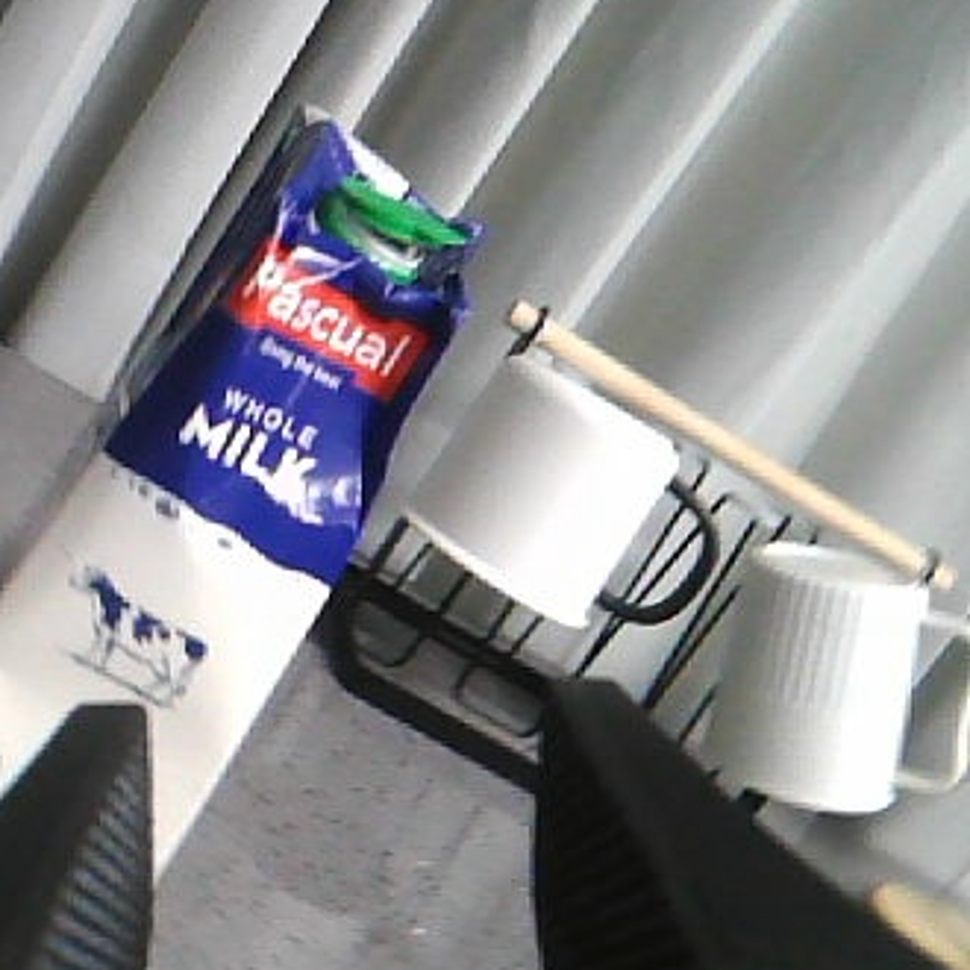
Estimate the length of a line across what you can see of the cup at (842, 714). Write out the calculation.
True size ≈ 10.7 cm
Opposite edges: (820, 810), (879, 565)
Size in the image = √((879 - 820)² + (810 - 565)²) = 252 px
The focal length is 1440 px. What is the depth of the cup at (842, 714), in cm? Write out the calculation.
Distance from the camera = focal length · true size / size in the image = 1440 · 10.7 / 252 = 61.1 cm
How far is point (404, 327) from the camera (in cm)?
34.8
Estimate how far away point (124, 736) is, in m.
0.110
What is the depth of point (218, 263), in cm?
37.5
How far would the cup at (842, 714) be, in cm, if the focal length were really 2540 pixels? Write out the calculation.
Distance from the camera = focal length · true size / size in the image = 2540 · 10.7 / 252 = 107.8 cm
